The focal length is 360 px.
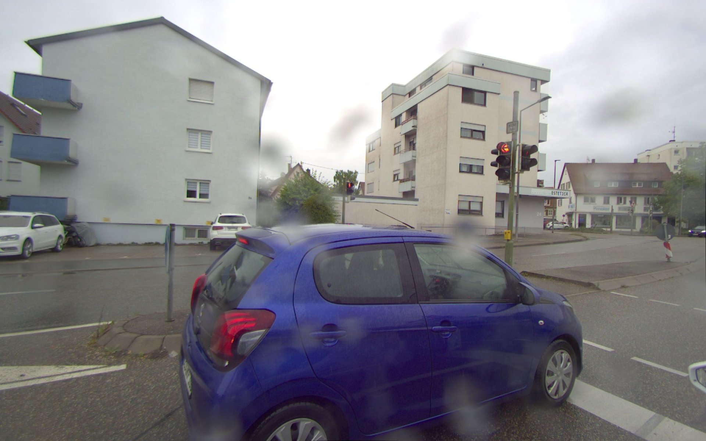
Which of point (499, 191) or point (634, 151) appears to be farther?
point (634, 151)

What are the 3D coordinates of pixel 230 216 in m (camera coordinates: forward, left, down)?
(15.83, 5.49, -0.27)

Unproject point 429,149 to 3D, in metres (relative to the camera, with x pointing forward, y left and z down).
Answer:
(31.37, -6.38, -6.12)

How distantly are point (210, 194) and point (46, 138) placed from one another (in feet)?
24.1

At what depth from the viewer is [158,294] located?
18.9 meters

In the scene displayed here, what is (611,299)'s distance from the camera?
22.8 ft

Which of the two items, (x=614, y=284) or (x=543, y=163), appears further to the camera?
(x=543, y=163)

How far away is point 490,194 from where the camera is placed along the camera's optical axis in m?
30.8

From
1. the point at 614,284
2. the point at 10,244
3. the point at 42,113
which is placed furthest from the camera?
the point at 42,113

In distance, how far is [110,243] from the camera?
18337 millimetres

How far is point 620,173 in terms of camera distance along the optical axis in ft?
224

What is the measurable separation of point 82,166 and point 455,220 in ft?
81.4

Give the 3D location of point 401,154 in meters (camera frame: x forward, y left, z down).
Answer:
(35.43, -4.49, -6.49)

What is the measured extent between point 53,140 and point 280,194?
34.1 feet

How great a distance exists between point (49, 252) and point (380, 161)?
3283 centimetres

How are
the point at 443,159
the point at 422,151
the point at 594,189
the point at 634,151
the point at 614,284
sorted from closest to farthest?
the point at 614,284
the point at 443,159
the point at 422,151
the point at 594,189
the point at 634,151

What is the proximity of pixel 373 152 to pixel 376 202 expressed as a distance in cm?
2961

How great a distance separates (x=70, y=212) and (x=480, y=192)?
90.6 ft

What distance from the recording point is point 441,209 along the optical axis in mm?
29354

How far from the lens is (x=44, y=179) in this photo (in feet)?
57.2

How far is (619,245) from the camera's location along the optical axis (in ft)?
44.4

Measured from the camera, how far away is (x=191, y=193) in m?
22.5
